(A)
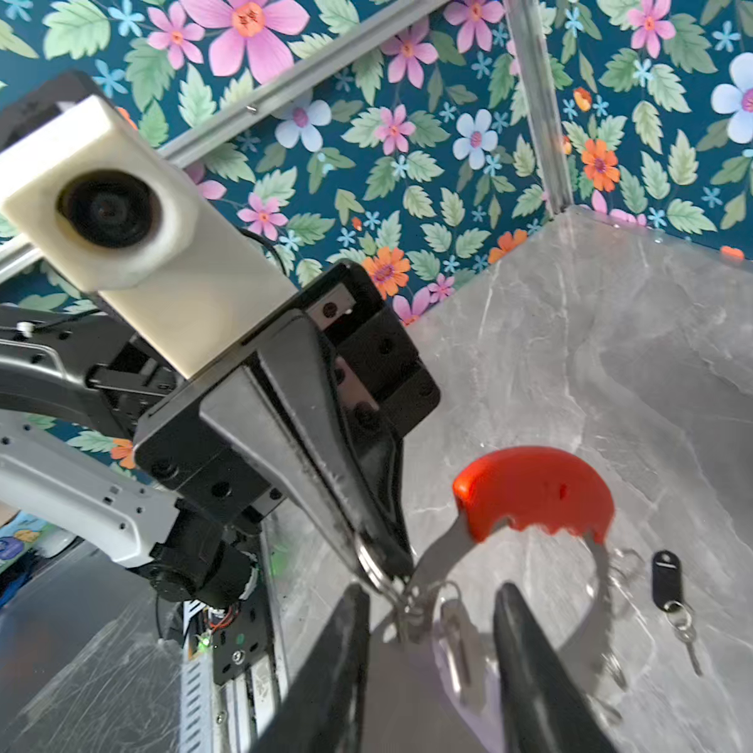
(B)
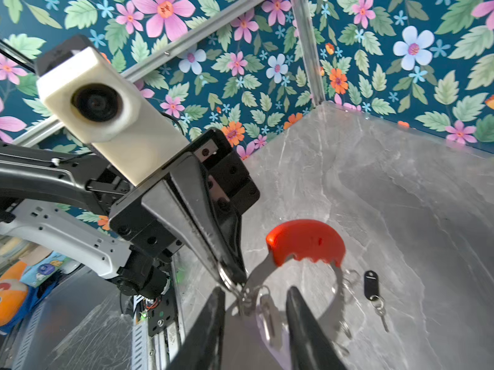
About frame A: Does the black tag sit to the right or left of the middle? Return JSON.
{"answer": "right"}
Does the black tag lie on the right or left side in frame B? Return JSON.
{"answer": "right"}
